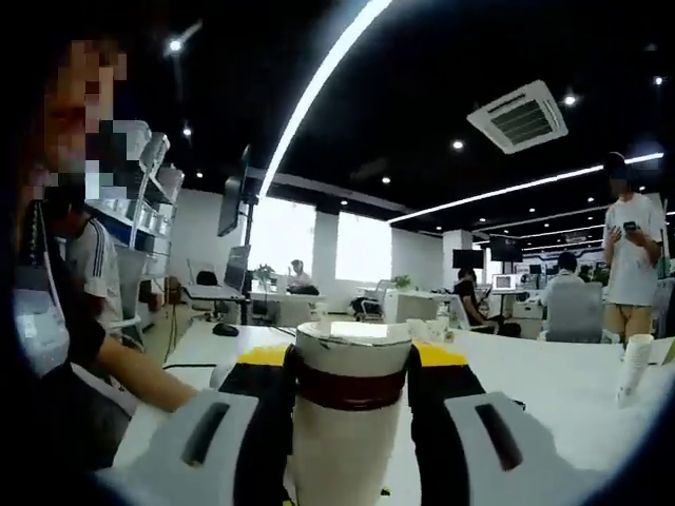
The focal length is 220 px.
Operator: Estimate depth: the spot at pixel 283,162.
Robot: roughly 11.7ft
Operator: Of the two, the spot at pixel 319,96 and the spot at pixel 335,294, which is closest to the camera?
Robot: the spot at pixel 319,96
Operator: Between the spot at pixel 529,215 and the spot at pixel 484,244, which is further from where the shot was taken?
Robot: the spot at pixel 484,244
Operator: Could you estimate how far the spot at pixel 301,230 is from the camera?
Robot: roughly 15.7ft
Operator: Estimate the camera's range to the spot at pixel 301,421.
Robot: roughly 0.3ft
